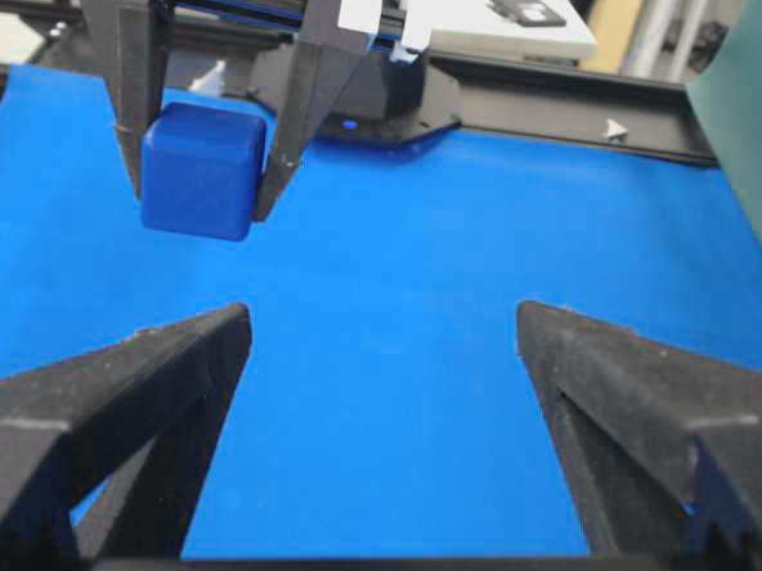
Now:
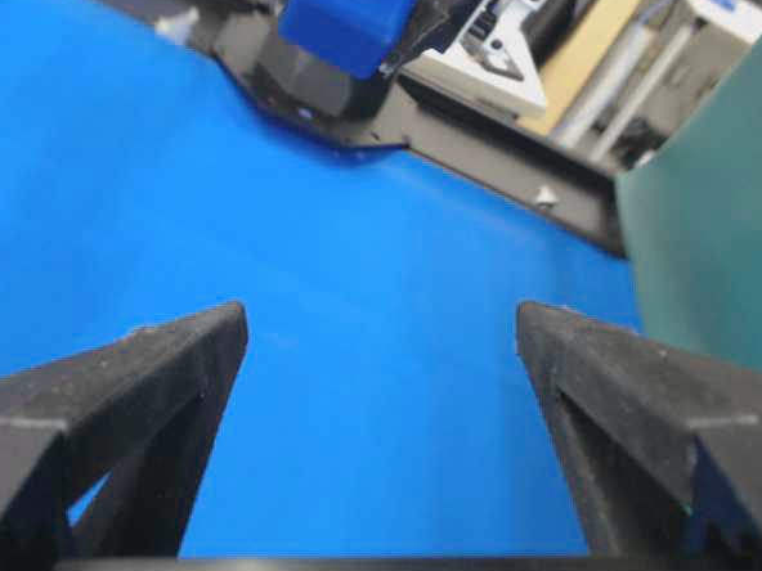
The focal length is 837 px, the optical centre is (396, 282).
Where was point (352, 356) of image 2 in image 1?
[453, 344]
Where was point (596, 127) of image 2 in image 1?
[666, 46]
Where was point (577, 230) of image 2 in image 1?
[657, 153]
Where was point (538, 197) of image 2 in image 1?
[608, 132]
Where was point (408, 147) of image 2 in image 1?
[460, 124]
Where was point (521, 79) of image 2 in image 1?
[563, 23]
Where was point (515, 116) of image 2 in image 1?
[574, 61]
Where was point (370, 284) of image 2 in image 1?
[454, 269]
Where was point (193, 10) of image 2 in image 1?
[222, 61]
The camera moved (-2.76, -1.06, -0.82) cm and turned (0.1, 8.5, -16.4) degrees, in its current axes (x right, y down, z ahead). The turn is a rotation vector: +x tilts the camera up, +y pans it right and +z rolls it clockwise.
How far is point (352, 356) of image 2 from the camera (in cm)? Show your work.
Match in image 1: (453, 344)
Lens distortion: small
Corrected for the turn = (453, 344) rotated by (-0.1, -8.5, 16.4) degrees = (310, 342)
Parallax in x = 310 - 352 = -42 px
Pixels from centre = 310 - 396 = -86 px
Depth = (focal length * move right - pixels from centre * move ahead) / parallax = (837 * (-2.76) - (-86) * (-0.82)) / (-42) = (-2310.12 - 70.52) / (-42) = -2380.64 / (-42) = 56.7 cm
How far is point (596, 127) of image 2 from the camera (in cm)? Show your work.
Match in image 1: (666, 46)
Lens distortion: small
Corrected for the turn = (666, 46) rotated by (-0.1, -8.5, 16.4) degrees = (588, 122)
Parallax in x = 588 - 596 = -8 px, too small to triangulate
Depth by eye: about 293.6 cm
